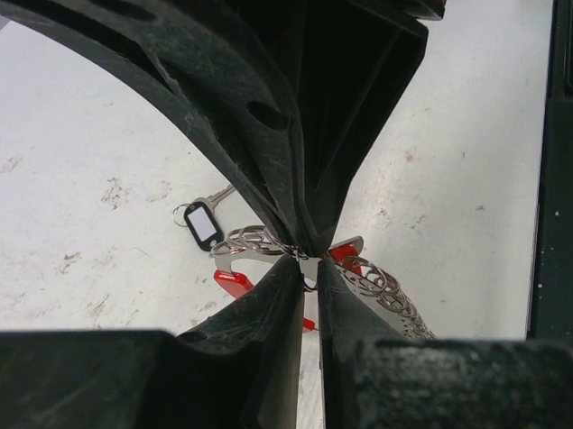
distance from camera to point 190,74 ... 6.8 cm
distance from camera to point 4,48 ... 56.3 cm
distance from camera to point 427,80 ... 35.1 cm
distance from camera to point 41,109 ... 46.9 cm
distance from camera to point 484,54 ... 35.1 cm
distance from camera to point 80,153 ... 41.3 cm
